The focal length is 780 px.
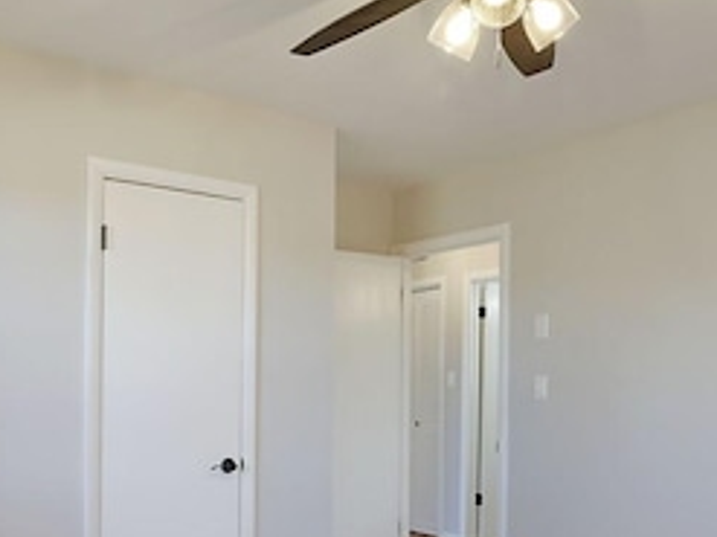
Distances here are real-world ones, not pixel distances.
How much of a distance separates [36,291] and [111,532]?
0.94m

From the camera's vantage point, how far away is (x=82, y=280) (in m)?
2.91

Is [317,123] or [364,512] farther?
[364,512]

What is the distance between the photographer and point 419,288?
6.13 metres

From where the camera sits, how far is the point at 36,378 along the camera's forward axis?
9.04 feet

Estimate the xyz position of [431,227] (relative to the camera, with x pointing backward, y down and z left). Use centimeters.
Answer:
(-476, -21, -43)

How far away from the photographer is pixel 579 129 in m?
3.87

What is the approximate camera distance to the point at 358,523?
4.40 m

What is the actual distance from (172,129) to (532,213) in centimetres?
190

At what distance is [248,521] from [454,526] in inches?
117

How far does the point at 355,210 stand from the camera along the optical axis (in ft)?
16.0

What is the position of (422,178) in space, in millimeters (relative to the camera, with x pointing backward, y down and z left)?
(-4773, -490, -374)

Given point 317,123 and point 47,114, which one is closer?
point 47,114

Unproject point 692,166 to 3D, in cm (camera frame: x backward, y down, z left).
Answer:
(-353, -41, -145)

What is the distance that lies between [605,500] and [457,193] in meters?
1.92

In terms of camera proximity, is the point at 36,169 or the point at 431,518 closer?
the point at 36,169

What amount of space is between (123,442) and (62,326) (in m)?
0.49

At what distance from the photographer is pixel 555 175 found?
13.4 feet

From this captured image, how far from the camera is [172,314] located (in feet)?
10.3

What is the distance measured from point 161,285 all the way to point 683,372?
2.27m

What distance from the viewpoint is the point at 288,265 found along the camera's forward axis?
352 centimetres

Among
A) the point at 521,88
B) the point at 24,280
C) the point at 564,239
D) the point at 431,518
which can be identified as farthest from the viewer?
the point at 431,518

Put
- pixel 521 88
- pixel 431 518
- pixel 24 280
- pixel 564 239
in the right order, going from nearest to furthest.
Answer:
1. pixel 24 280
2. pixel 521 88
3. pixel 564 239
4. pixel 431 518
